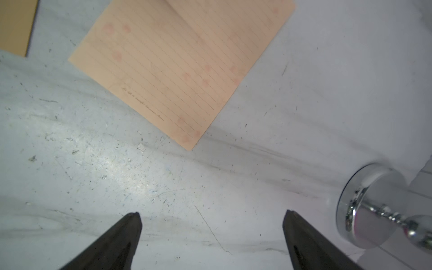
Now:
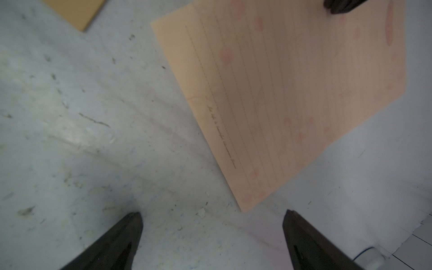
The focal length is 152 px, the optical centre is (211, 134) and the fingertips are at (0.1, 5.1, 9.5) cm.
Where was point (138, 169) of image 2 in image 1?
[83, 124]
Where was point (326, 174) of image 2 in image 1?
[254, 100]
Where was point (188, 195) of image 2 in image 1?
[125, 135]
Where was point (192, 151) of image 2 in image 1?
[114, 105]
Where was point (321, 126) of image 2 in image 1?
[225, 67]
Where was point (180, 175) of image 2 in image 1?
[112, 122]
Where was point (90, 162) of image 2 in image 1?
[54, 125]
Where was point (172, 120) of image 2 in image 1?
[92, 88]
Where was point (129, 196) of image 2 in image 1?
[85, 142]
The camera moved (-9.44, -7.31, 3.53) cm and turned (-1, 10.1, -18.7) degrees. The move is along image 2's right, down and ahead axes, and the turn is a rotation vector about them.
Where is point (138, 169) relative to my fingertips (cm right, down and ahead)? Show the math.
Same point in image 1: (83, 124)
Lens distortion: small
Without the rotation = (83, 124) rotated by (1, -10.1, 18.7) degrees = (42, 66)
Shift in y = 66 - 169 = -103 px
Pixels from centre = 66 - 134 = -68 px
Depth = (focal length * move down - pixels from centre * move ahead) / shift = (152 * (-7.31) - (-68) * 3.53) / (-103) = (-1111.12 - (-240.04)) / (-103) = -871.08 / (-103) = 8.5 cm
Right of the camera ≈ -4.1 cm
Down from the camera ≈ 1.8 cm
From the fingertips = (right, down, depth) - fingertips = (-4.1, 1.8, 8.5) - (0.1, 5.1, 9.5) = (-4.2, -3.3, -1.0) cm
Is that point where the fingertips would close? no
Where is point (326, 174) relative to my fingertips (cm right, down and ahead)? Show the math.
Same point in image 1: (254, 100)
Lens distortion: small
Without the rotation = (254, 100) rotated by (1, -10.1, 18.7) degrees = (235, 109)
Shift in x = 235 - 326 = -91 px
Pixels from centre = 235 - 211 = 24 px
Depth = (focal length * move right - pixels from centre * move ahead) / shift = (152 * (-9.44) - 24 * 3.53) / (-91) = (-1434.88 - 84.72) / (-91) = -1519.6 / (-91) = 16.7 cm
Right of the camera ≈ 12.7 cm
Down from the camera ≈ 4.1 cm
From the fingertips = (right, down, depth) - fingertips = (12.7, 4.1, 16.7) - (0.1, 5.1, 9.5) = (12.6, -1.0, 7.2) cm
Is that point where the fingertips would close? no
